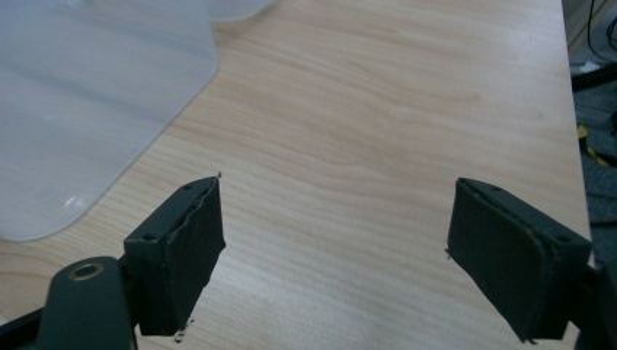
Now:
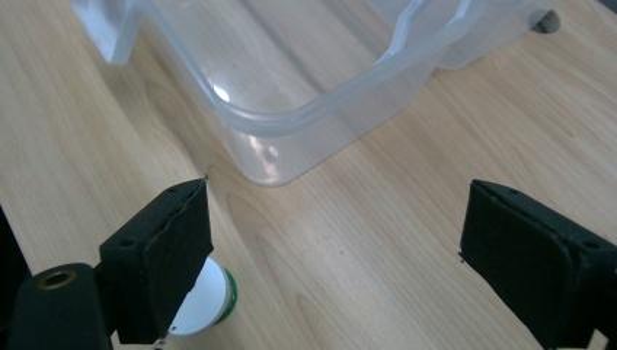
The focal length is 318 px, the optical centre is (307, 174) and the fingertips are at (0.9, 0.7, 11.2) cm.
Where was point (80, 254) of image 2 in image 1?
out of view
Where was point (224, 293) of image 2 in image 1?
out of view
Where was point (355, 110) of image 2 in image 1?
[151, 97]
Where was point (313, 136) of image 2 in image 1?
[100, 145]
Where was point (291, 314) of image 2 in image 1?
out of view
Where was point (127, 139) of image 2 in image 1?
out of view
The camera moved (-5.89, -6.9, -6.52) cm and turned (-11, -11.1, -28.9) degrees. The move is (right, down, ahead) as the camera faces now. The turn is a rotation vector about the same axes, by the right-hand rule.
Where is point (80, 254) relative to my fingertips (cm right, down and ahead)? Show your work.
Match in image 1: out of view, so can't triangulate
Depth ≈ 21.4 cm
Right of the camera ≈ -15.5 cm
Down from the camera ≈ 5.4 cm
From the fingertips = (right, down, depth) − fingertips = (-15.5, 5.4, 21.4) − (0.9, 0.7, 11.2) = (-16.4, 4.7, 10.2) cm
Would the fingertips close on that exact spot? no
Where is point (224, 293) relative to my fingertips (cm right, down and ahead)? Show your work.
Match in image 1: out of view, so can't triangulate
Depth ≈ 16.4 cm
Right of the camera = (x − centre x) × depth ÷ focal length = (224 − 307) × 16.4 ÷ 318 = -4.3 cm
Down from the camera = (y − centre y) × depth ÷ focal length = (293 − 174) × 16.4 ÷ 318 = 6.1 cm
From the fingertips = (right, down, depth) − fingertips = (-4.3, 6.1, 16.4) − (0.9, 0.7, 11.2) = (-5.2, 5.4, 5.2) cm
Would the fingertips close on that exact spot? no
